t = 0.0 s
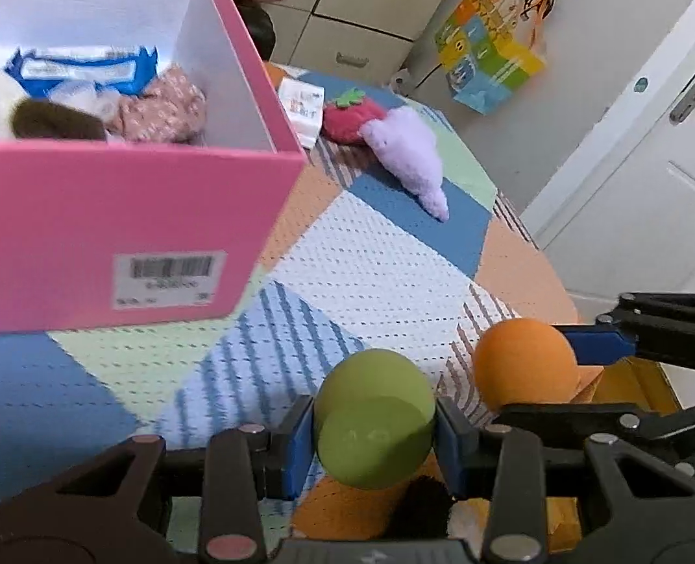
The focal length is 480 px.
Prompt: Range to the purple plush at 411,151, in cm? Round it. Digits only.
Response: 38

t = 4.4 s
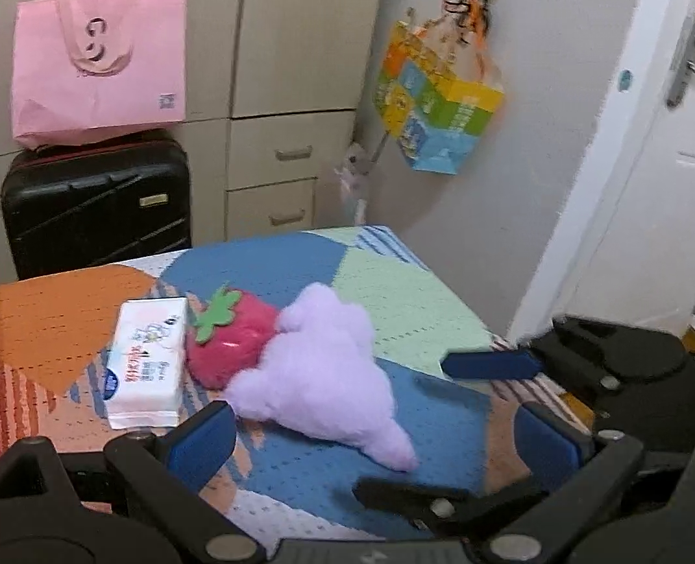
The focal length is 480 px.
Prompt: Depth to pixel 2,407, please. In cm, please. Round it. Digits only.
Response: 22

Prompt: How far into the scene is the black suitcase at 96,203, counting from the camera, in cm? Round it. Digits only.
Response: 72

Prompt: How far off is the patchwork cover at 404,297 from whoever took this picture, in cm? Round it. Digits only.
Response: 37

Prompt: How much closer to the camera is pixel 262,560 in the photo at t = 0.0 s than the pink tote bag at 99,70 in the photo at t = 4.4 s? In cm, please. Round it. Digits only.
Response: 63

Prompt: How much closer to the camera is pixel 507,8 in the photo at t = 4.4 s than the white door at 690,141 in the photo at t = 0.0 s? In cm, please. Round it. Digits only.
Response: 15

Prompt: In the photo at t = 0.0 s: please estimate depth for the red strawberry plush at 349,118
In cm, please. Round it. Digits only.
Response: 40

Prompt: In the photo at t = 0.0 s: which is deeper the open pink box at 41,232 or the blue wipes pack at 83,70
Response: blue wipes pack

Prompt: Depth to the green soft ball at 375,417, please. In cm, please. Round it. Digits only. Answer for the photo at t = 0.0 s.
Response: 13

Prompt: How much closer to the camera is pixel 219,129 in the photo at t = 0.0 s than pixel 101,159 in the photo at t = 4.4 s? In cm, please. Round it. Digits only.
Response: 47

